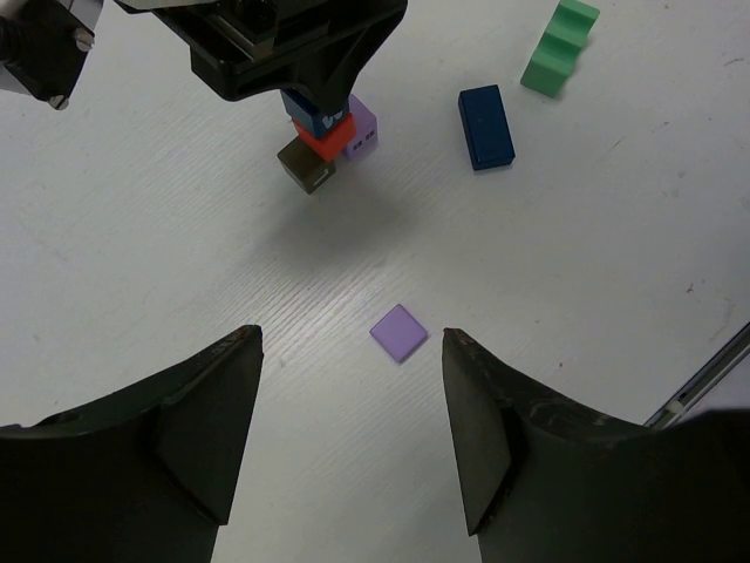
(1) Which direction, right or left, is a sideways-moving arm going if it passes over the dark grey block at pixel (306, 167) before the green stepped block at pixel (551, 67)?
1. left
2. right
Solution: 2
(2) Would denying that the green stepped block at pixel (551, 67) is to the left of the dark grey block at pixel (306, 167) be a mistake?
1. yes
2. no
Solution: 2
